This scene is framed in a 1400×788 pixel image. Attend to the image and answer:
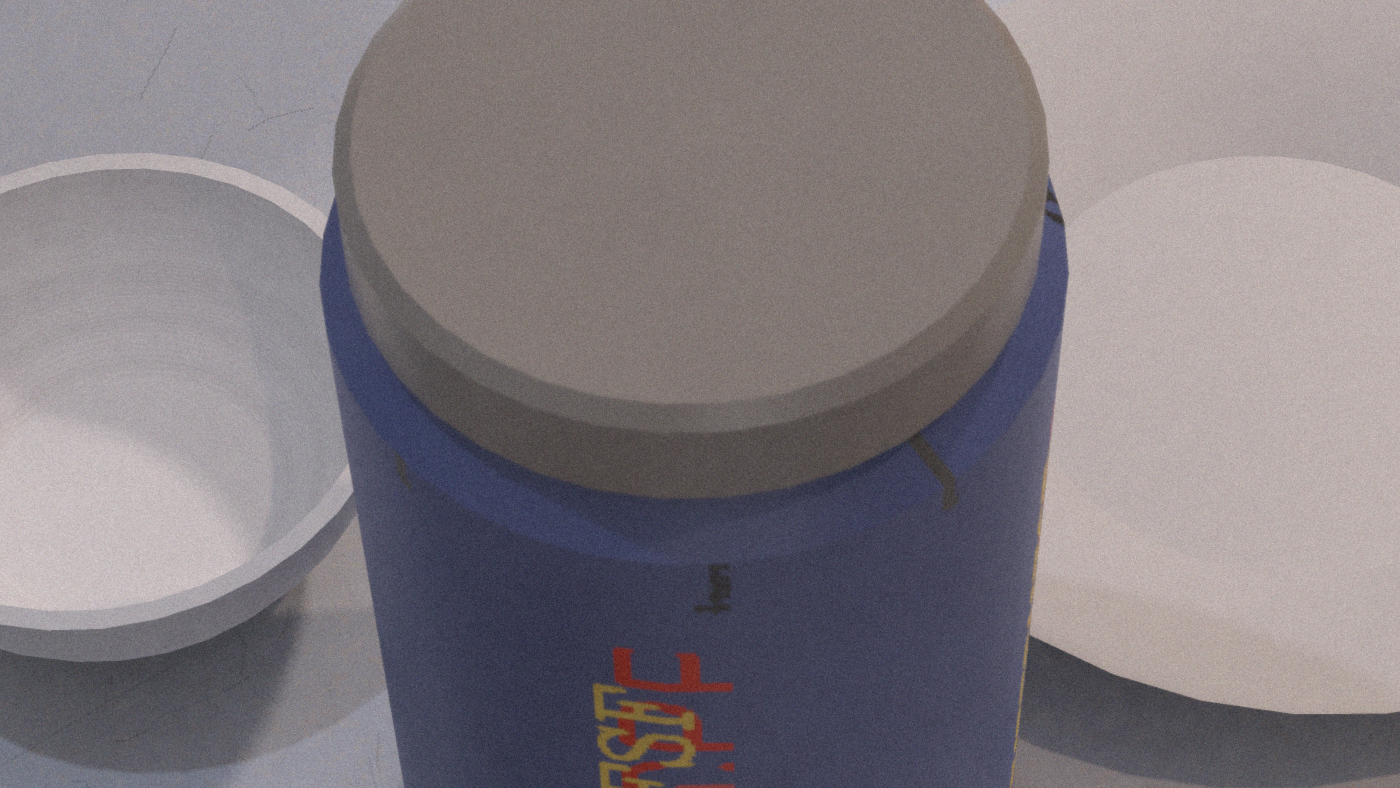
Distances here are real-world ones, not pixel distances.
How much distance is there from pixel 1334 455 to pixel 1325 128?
0.198 feet

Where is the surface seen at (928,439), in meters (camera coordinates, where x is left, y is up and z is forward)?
(-0.023, -0.005, 0.349)

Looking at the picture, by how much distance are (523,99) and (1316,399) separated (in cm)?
18.9

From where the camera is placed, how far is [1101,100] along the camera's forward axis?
1.751 ft

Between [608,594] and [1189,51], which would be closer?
[608,594]

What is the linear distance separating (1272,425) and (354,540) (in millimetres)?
135

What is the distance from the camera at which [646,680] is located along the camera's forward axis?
36.3 cm

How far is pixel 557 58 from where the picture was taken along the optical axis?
1.176 feet

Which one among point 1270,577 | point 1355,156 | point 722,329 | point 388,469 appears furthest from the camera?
point 1355,156

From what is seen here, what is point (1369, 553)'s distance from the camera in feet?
1.61

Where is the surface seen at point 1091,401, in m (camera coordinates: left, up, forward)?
(-0.057, -0.001, 0.507)

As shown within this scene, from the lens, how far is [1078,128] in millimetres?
532

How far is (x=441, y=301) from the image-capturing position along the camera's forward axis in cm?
34.0

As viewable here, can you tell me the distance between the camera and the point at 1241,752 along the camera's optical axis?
1.563ft

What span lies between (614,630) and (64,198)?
0.582ft

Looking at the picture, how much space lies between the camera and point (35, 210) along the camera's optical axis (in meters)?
0.50

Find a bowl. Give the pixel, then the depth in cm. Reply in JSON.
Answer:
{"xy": [159, 404], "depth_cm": 51.0}

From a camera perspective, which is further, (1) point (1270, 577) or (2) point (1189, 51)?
(2) point (1189, 51)
